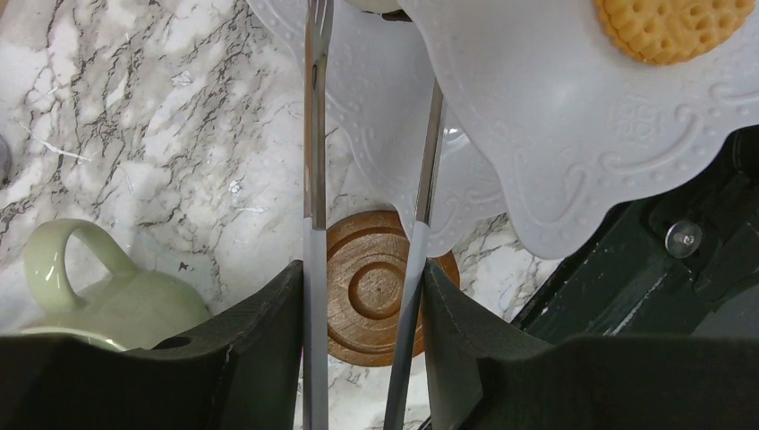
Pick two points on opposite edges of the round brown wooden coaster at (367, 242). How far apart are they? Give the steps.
True size: about 10.8 cm
Edge pixels: (367, 212), (367, 365)
Size in the image = 365 - 212 = 153 px
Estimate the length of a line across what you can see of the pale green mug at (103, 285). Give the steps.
True size: about 9.4 cm
Edge pixels: (25, 273), (202, 301)
Size in the image = sqrt((202 - 25)^2 + (301 - 273)^2) = 179 px
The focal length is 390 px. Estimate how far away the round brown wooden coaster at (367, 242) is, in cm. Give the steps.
Distance from the camera = focal length * true size / size in the image = 390 * 10.8 / 153 = 27.5 cm
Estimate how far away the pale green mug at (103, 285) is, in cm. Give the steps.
Distance from the camera = focal length * true size / size in the image = 390 * 9.4 / 179 = 20.5 cm
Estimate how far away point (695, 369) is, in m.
0.03
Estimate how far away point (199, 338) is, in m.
0.08
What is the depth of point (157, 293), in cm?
21.5
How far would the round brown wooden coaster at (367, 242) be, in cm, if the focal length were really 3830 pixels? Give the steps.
Distance from the camera = focal length * true size / size in the image = 3830 * 10.8 / 153 = 270.4 cm
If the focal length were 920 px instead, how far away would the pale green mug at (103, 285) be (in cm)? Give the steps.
Distance from the camera = focal length * true size / size in the image = 920 * 9.4 / 179 = 48.3 cm
